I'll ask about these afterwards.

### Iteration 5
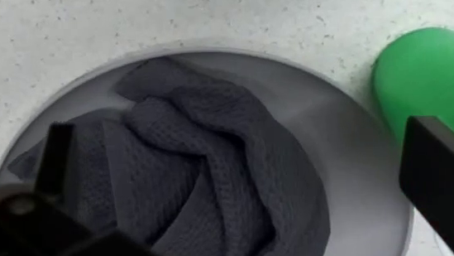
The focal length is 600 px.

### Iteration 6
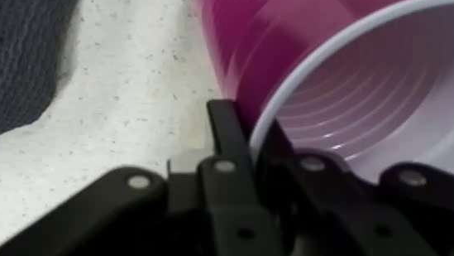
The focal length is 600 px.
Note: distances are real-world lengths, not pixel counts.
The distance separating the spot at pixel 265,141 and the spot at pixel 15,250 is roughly 0.07 meters.
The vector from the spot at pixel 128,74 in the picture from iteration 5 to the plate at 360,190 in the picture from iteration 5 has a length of 0.17 meters.
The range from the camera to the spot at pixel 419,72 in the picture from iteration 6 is 0.20 meters.
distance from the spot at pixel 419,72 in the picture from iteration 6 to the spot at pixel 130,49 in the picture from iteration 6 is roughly 0.14 meters
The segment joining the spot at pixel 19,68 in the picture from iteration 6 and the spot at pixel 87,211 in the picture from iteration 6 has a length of 0.15 meters.
